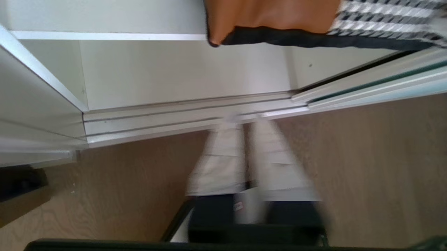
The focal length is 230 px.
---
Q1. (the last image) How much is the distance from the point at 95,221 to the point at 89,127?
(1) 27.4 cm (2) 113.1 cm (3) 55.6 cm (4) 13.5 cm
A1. (1)

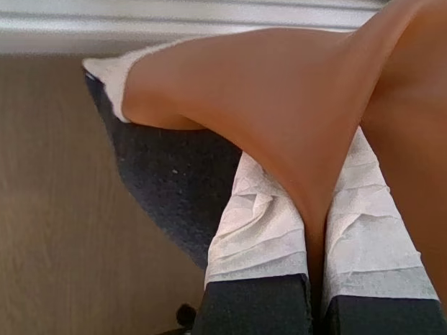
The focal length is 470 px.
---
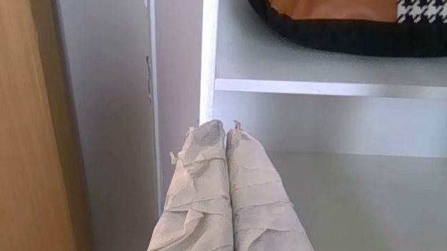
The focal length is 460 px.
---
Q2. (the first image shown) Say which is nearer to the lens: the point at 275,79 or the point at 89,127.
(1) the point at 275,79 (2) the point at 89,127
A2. (2)

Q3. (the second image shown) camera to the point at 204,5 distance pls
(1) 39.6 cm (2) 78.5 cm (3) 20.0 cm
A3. (2)

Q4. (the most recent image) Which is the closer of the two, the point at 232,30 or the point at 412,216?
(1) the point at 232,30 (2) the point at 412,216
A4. (1)

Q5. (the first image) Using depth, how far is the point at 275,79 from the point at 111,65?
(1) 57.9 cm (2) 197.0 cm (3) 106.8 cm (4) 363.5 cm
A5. (1)

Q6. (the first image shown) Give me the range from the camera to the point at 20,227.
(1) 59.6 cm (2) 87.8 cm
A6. (1)

